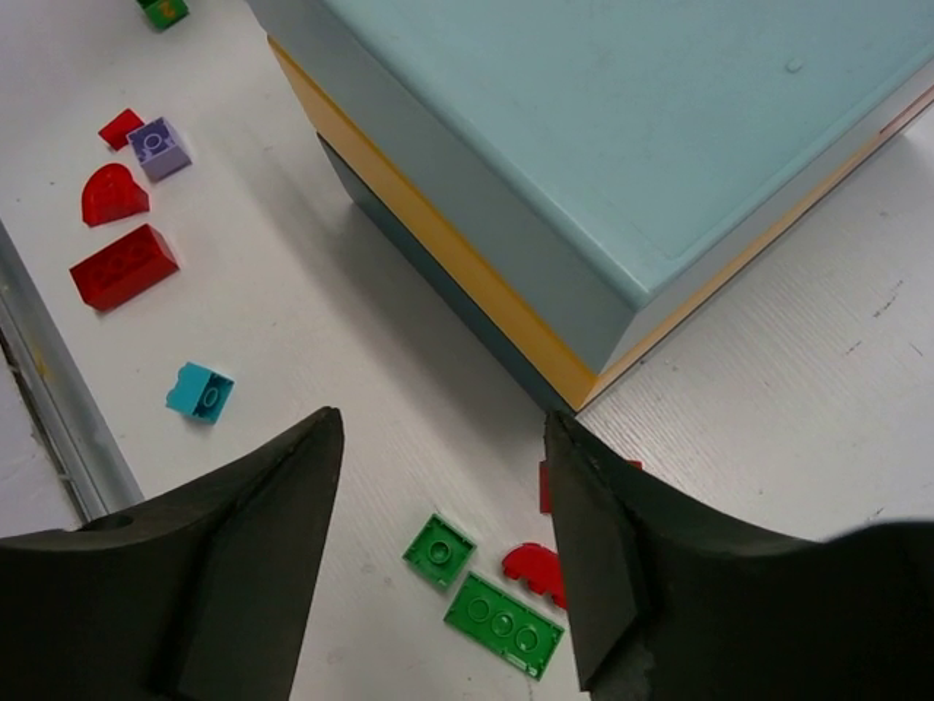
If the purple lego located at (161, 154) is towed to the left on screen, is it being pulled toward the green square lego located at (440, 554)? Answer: no
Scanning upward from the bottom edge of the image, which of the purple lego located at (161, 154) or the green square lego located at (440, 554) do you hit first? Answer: the green square lego
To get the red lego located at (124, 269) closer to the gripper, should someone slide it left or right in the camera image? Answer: right
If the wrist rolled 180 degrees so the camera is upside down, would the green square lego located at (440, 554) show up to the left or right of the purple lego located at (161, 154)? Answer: left
